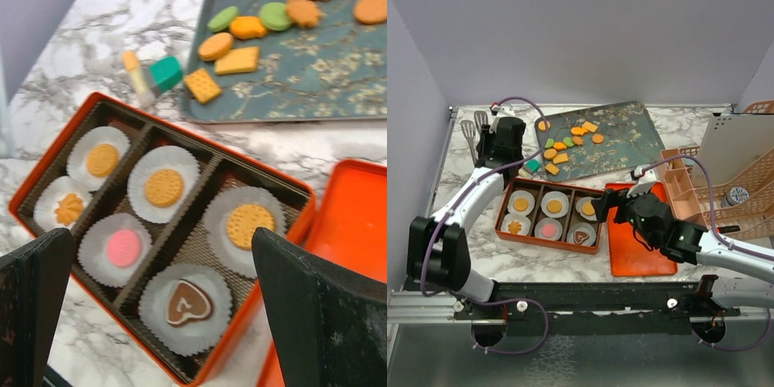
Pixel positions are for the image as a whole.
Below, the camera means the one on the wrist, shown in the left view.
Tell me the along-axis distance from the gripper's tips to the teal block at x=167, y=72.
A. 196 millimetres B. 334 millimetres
B
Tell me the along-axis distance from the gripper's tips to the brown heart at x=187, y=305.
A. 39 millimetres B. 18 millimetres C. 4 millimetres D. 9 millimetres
A
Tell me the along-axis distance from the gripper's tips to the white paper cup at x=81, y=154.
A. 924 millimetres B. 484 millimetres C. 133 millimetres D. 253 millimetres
D
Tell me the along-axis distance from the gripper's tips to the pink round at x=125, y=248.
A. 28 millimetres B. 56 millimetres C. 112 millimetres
C
